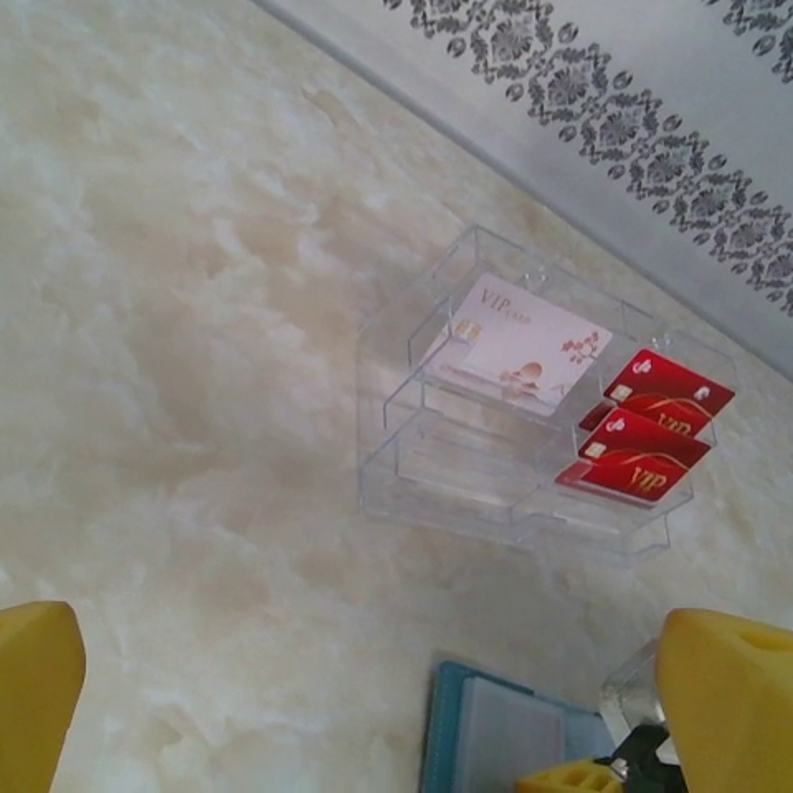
side shift to align with the card holder at pixel x=491, y=727 - right by 54 mm
sideways offset of the pale card at pixel x=516, y=347 from fingertips - right by 69 mm
remaining TCP advance to the pale card at pixel x=516, y=347 - 219 mm
forward fingertip travel left to the card holder at pixel x=491, y=727 - 122 mm
Image vertical correction to aim the fingers at the card holder at pixel x=491, y=727 - down
